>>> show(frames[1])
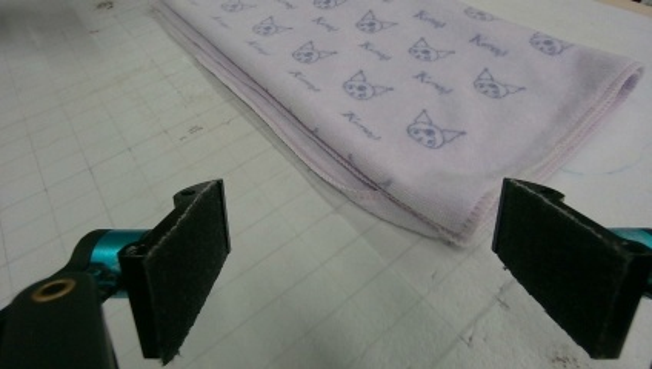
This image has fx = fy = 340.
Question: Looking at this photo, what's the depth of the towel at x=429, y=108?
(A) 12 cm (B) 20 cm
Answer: B

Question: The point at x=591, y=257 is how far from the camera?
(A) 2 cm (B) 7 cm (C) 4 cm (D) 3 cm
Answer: B

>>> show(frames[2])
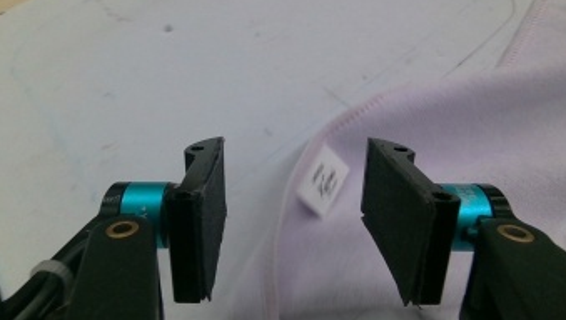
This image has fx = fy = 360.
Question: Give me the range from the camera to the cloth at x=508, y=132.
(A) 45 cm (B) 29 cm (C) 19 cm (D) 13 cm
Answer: C

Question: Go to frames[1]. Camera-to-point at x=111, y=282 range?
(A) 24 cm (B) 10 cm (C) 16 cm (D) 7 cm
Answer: D

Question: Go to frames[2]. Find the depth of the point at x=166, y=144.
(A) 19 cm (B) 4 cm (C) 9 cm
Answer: A

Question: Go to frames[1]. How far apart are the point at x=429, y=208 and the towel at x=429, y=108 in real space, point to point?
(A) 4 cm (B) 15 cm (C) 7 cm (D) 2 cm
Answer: C

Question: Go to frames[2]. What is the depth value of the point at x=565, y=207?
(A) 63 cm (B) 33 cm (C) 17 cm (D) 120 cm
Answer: C

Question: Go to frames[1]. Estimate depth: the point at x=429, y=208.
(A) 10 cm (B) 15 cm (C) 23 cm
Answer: B

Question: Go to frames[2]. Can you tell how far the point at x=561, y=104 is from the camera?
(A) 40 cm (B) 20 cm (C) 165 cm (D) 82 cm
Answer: B

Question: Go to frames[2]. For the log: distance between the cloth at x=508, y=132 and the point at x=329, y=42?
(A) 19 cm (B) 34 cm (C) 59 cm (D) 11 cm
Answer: D

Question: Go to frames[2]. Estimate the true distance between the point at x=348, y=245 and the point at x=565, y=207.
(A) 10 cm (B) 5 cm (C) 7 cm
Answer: A

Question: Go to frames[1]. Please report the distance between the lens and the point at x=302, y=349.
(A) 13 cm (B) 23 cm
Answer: A

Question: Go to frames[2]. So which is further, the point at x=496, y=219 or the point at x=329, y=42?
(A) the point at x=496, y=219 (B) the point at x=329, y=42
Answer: B

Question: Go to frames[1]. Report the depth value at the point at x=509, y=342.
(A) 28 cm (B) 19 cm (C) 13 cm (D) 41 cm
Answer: C

